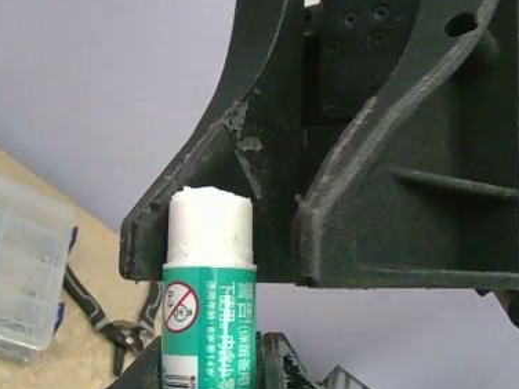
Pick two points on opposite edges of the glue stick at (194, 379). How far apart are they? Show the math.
True span ≈ 1.8 cm
Edges: (161, 379), (254, 379)
Span in the image = 254 - 161 = 93 px
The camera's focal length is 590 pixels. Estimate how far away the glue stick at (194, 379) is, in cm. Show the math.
Distance from the camera = focal length × true span / span in the image = 590 × 1.8 / 93 = 11.4 cm
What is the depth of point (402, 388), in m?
0.82
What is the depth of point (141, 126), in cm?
74.1
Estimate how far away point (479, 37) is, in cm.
14.5
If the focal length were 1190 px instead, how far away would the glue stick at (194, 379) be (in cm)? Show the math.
Distance from the camera = focal length × true span / span in the image = 1190 × 1.8 / 93 = 23.0 cm
